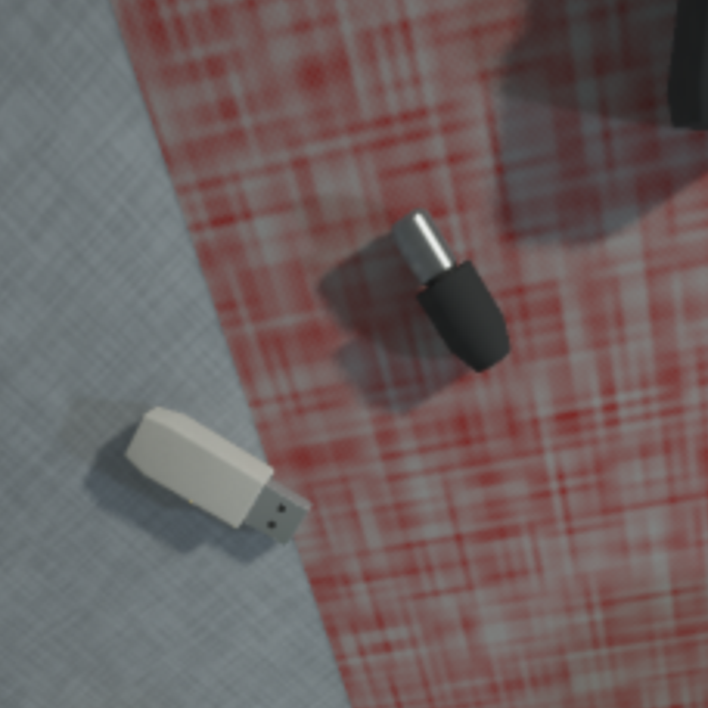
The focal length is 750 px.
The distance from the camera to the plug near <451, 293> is 15.9 cm.
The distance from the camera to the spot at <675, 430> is 16.9 cm.
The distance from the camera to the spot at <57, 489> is 20.2 cm.
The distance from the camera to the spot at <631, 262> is 16.4 cm.
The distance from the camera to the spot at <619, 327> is 16.7 cm.
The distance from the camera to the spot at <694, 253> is 16.1 cm.
